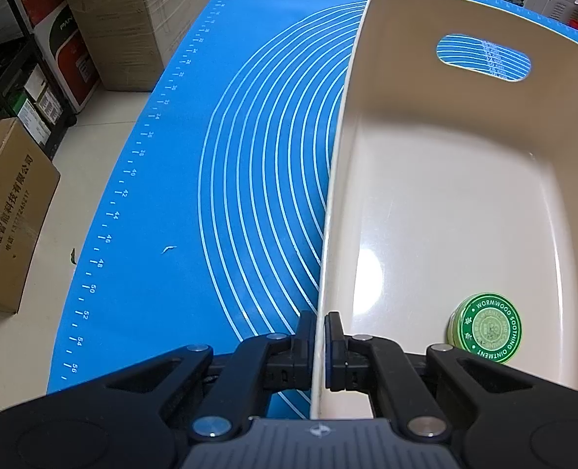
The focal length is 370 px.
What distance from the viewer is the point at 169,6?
76.4 cm

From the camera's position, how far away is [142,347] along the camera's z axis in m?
0.219

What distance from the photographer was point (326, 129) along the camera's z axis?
0.292m

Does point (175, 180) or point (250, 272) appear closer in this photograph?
point (250, 272)

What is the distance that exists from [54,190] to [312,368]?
95.7 centimetres

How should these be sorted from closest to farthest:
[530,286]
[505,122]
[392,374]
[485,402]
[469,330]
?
[485,402] → [392,374] → [469,330] → [530,286] → [505,122]

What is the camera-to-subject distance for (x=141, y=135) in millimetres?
293

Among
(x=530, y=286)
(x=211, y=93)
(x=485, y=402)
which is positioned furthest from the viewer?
(x=211, y=93)

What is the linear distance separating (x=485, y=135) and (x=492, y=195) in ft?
0.196

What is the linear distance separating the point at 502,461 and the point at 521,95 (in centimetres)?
29.7

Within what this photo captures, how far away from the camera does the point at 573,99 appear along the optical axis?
21.3 cm

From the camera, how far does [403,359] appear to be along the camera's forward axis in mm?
88

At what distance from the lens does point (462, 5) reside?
0.651ft

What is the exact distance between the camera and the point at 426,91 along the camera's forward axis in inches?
10.49

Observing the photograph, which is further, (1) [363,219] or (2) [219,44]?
(2) [219,44]

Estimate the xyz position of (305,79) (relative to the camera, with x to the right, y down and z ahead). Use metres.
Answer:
(0.014, -0.143, 0.318)

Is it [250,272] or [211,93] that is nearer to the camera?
[250,272]

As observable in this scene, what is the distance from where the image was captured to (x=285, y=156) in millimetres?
280

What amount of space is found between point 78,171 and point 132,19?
1.347 feet

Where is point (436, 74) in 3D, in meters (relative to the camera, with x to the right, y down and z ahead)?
(0.113, -0.126, 0.252)

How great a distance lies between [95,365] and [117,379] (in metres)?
0.180

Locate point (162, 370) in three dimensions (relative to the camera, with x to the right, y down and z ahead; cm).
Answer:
(-3.1, 3.2, 8.0)

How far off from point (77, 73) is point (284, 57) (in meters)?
0.858
